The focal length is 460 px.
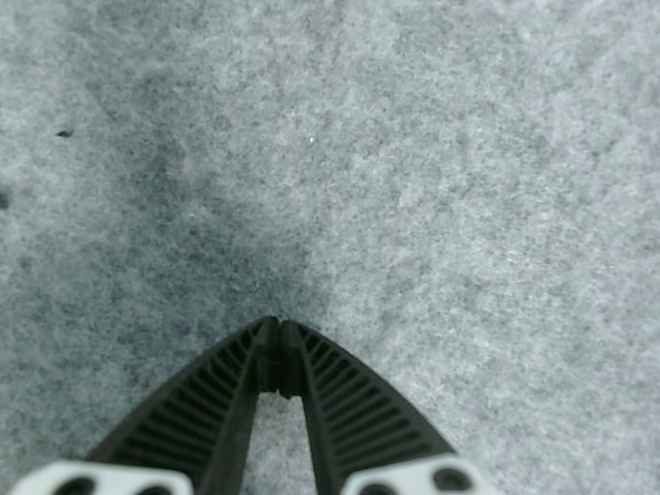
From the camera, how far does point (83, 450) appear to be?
0.129 metres

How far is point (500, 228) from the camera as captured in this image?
0.459 ft

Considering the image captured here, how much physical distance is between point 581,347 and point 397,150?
3.12 inches

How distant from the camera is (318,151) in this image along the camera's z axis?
5.57 inches

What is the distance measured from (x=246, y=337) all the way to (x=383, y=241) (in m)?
0.049

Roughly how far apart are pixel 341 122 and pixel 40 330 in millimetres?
106

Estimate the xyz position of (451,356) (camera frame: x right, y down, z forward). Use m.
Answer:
(0.033, 0.032, 0.135)

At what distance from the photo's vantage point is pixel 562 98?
145mm

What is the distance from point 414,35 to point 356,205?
0.057 metres

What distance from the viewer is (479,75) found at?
0.145m

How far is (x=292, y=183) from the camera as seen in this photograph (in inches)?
5.52

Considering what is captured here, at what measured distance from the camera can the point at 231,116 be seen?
0.466 ft

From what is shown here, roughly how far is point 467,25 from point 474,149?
40mm

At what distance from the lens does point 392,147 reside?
0.467 ft

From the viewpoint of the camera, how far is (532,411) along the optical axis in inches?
5.29

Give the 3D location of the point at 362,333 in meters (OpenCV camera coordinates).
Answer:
(0.007, 0.025, 0.136)

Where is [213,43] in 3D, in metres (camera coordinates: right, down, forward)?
(-0.038, -0.063, 0.144)

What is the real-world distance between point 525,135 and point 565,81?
0.022 meters
